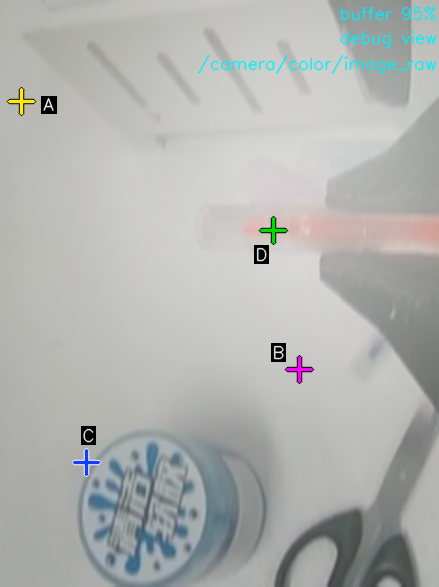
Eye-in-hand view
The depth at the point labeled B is 38 cm.
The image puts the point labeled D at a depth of 13 cm.
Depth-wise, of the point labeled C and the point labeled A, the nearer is the point labeled C.
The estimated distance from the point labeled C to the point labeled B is 13 cm.
